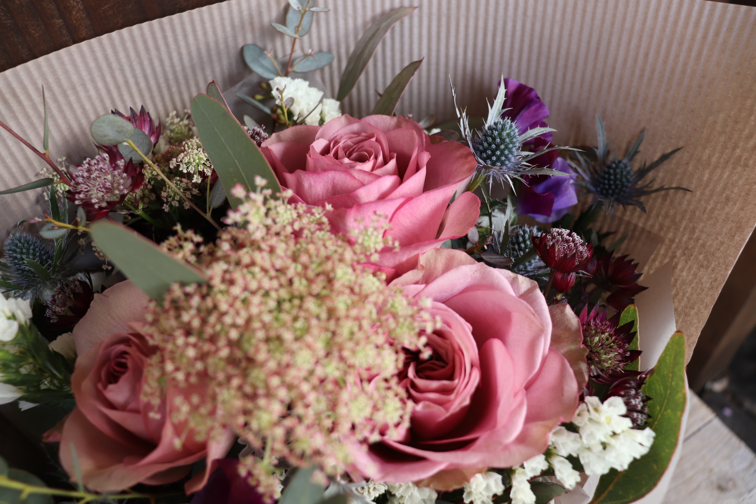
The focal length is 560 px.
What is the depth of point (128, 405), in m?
0.18
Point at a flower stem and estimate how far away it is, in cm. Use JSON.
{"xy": [172, 184], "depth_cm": 23.4}
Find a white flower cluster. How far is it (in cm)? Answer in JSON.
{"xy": [600, 439], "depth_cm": 19.8}
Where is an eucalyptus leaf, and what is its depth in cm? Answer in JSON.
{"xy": [143, 259], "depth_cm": 16.9}
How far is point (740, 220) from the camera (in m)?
0.27
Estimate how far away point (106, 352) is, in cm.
18.9
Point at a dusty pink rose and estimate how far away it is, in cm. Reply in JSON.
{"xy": [479, 376], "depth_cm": 18.7}
